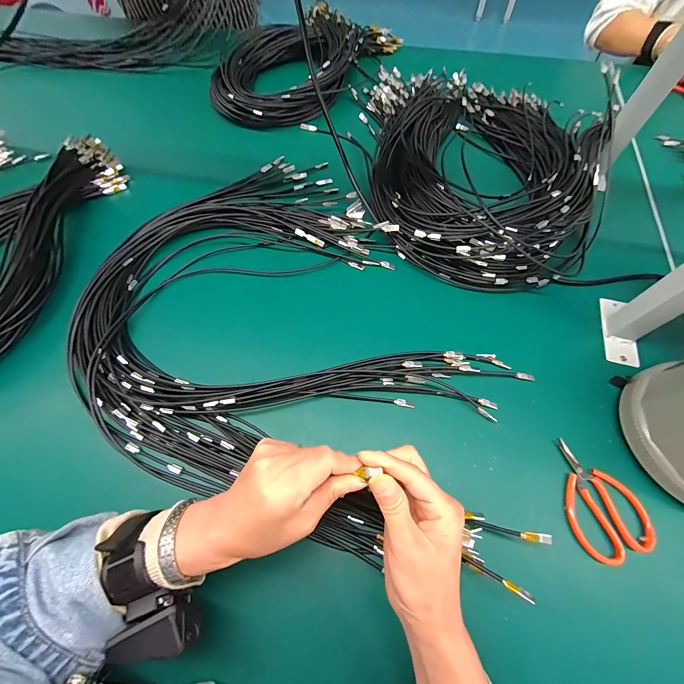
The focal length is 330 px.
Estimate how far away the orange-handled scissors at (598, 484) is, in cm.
33.6
